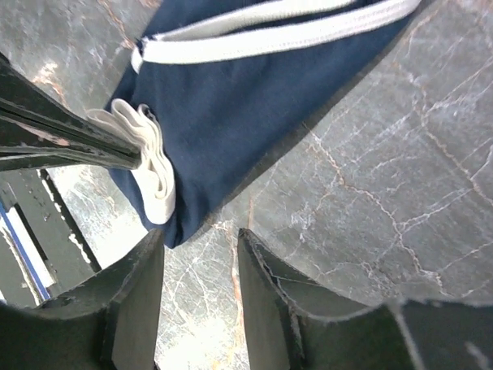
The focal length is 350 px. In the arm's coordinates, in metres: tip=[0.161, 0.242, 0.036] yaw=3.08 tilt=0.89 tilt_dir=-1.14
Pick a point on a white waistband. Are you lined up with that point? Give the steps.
White waistband: pixel (200, 48)
Going straight down, the gripper lands at: (232, 222)
Error right in the image: about -0.004 m
Error up in the image: about 0.079 m
Image right, in the arm's axes = (cos(yaw), sin(yaw)) = (cos(3.08), sin(3.08)) = (-0.998, 0.062)
Image up, in the arm's axes = (-sin(yaw), cos(yaw)) = (-0.062, -0.998)
Move = error right * image right + error up * image up = -0.004 * (-0.998, 0.062) + 0.079 * (-0.062, -0.998) = (-0.001, -0.079) m
Goal = tip + move = (0.161, 0.242) + (-0.001, -0.079) = (0.160, 0.163) m
Distance to move = sqrt((-0.001)^2 + (-0.079)^2) = 0.079 m
Lined up (within 0.02 m)? 0.079 >= 0.02, so no
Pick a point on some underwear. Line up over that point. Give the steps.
Underwear: pixel (243, 63)
Going straight down, the gripper lands at: (232, 222)
Error right in the image: about 0.014 m
Error up in the image: about 0.072 m
Image right, in the arm's axes = (cos(yaw), sin(yaw)) = (cos(3.08), sin(3.08)) = (-0.998, 0.062)
Image up, in the arm's axes = (-sin(yaw), cos(yaw)) = (-0.062, -0.998)
Move = error right * image right + error up * image up = 0.014 * (-0.998, 0.062) + 0.072 * (-0.062, -0.998) = (-0.018, -0.071) m
Goal = tip + move = (0.161, 0.242) + (-0.018, -0.071) = (0.143, 0.171) m
Distance to move = sqrt((-0.018)^2 + (-0.071)^2) = 0.073 m
Lined up before moving (within 0.02 m)? 0.073 >= 0.02, so no
